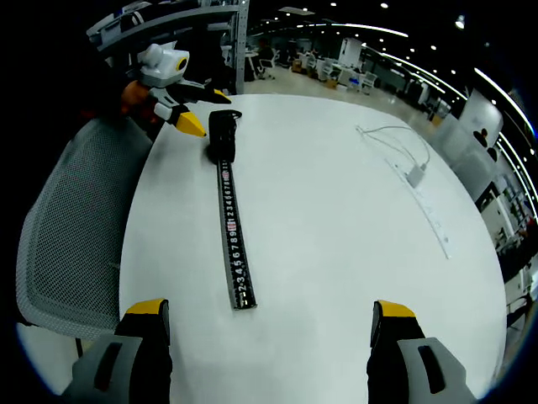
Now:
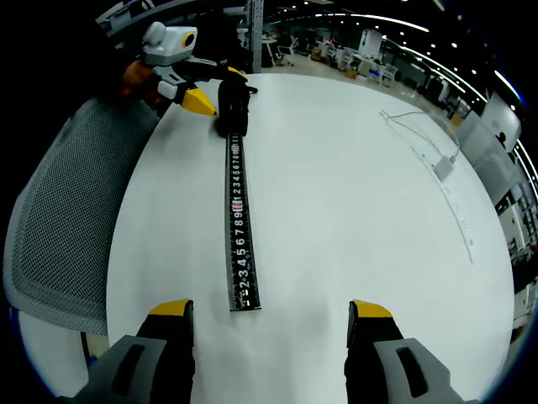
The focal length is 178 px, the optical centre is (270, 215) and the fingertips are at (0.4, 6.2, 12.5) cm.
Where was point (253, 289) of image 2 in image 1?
[249, 292]
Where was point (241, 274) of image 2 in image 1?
[239, 280]
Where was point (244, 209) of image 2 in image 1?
[237, 228]
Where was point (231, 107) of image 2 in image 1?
[221, 138]
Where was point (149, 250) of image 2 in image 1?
[156, 265]
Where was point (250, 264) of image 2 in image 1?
[245, 272]
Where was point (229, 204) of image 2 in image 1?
[224, 225]
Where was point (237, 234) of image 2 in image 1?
[233, 249]
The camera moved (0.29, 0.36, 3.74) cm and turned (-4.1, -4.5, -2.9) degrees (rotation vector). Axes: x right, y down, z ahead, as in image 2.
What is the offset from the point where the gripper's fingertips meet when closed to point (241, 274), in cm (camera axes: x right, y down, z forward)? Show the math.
Same point in image 1: (239, 280)
Lens distortion: too large to triangulate
Depth by eye: about 14.2 cm
Right of the camera: about -2.4 cm
Down from the camera: about 5.0 cm
From the fingertips = (right, down, depth) - fingertips = (-2.4, 5.0, 14.2) - (0.4, 6.2, 12.5) = (-2.8, -1.2, 1.7) cm
Between the fingers? no
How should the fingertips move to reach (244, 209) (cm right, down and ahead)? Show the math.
Same point in image 1: (237, 228)
Lens distortion: small
Without the rotation = (237, 228) rotated by (4.1, 4.5, 2.9) degrees = (251, 214)
Parallax in x = 251 - 244 = 7 px, too small to triangulate
Depth by eye: about 17.6 cm
Right of the camera = (x - centre x) * depth / focal length = (244 - 270) * 17.6 / 178 = -2.6 cm
Down from the camera = (y - centre y) * depth / focal length = (209 - 215) * 17.6 / 178 = -0.6 cm
From the fingertips = (right, down, depth) - fingertips = (-2.6, -0.6, 17.6) - (0.4, 6.2, 12.5) = (-3.0, -6.8, 5.1) cm
Between the fingers? no
